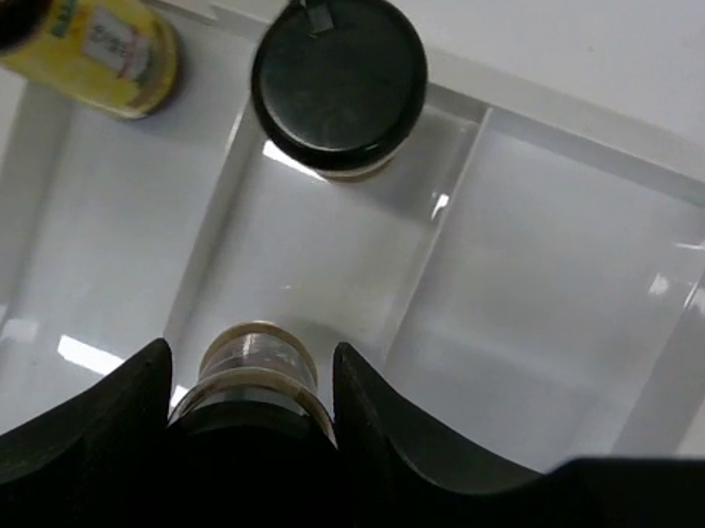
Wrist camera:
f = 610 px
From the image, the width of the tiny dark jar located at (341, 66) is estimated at 4.0 centimetres.
